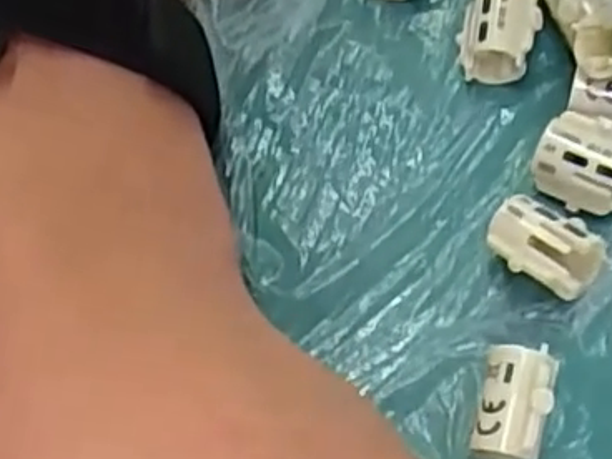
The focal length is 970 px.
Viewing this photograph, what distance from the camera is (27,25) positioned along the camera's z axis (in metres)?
0.177

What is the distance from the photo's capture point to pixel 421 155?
0.218 m

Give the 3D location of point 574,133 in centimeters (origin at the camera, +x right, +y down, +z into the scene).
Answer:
(5.7, -2.0, 20.2)

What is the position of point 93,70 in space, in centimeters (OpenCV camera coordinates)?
(-3.8, -2.9, 18.4)

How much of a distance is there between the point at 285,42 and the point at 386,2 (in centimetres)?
2.9

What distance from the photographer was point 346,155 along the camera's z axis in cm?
22.2

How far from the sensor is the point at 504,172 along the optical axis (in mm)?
214

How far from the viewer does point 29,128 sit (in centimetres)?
17.5

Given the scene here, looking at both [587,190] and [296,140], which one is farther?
[296,140]

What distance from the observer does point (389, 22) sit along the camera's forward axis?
0.235 meters

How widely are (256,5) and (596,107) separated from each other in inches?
3.21

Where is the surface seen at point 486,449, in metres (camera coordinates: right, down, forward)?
(0.035, 0.042, 0.180)

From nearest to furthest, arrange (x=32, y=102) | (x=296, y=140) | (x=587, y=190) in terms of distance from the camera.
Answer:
(x=32, y=102) → (x=587, y=190) → (x=296, y=140)

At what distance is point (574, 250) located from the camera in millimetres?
189

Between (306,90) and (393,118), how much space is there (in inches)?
0.88

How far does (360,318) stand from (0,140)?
3.17 inches

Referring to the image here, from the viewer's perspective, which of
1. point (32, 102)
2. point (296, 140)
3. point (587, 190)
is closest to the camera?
point (32, 102)

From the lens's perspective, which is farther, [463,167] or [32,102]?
[463,167]

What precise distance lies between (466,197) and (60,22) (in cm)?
9.1

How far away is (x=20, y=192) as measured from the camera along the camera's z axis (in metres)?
0.173

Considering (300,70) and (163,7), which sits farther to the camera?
(300,70)

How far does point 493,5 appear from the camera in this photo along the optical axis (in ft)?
0.710

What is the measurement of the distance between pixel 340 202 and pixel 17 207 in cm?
7.3
